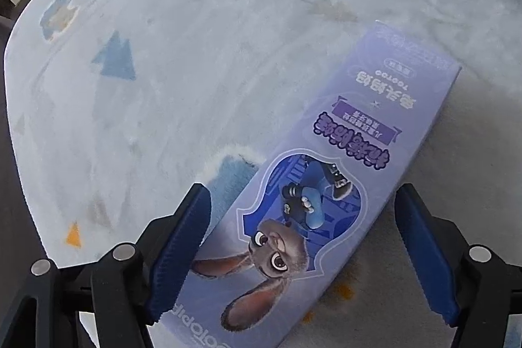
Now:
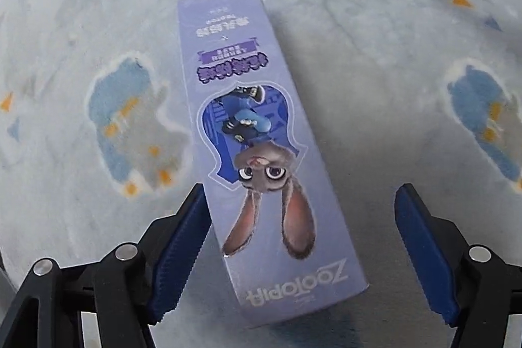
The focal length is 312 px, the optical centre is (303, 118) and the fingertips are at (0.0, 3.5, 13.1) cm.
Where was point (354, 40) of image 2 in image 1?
[478, 72]
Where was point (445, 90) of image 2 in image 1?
out of view
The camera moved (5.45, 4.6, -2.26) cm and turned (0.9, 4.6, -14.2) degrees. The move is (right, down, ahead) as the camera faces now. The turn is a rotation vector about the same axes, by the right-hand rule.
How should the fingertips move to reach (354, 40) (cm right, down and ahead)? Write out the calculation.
In image 1: (478, 72)
Lens distortion: too large to triangulate
Depth ≈ 17.6 cm
Right of the camera ≈ 3.0 cm
Down from the camera ≈ -4.5 cm
Offset = (right, down, depth) - fingertips = (3.0, -4.5, 17.6) - (0.0, 3.5, 13.1) = (3.0, -8.0, 4.5) cm
Between the fingers? no
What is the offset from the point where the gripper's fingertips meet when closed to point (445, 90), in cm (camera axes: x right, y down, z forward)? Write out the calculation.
In image 1: out of view, so can't triangulate
Depth ≈ 16.4 cm
Right of the camera ≈ 8.1 cm
Down from the camera ≈ -1.6 cm
Offset = (right, down, depth) - fingertips = (8.1, -1.6, 16.4) - (0.0, 3.5, 13.1) = (8.1, -5.1, 3.3) cm
Between the fingers? no
